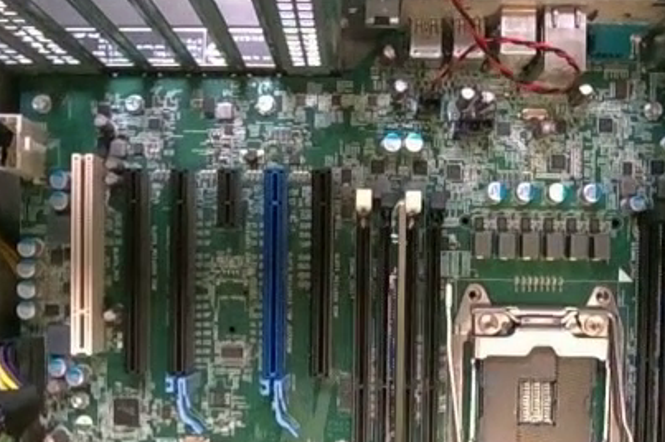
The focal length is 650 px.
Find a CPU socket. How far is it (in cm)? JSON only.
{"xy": [540, 391], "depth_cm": 28.5}
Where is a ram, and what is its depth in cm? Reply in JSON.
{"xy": [401, 325], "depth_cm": 28.3}
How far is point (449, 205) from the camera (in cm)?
28.6
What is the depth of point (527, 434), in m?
0.285
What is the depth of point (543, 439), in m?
0.285
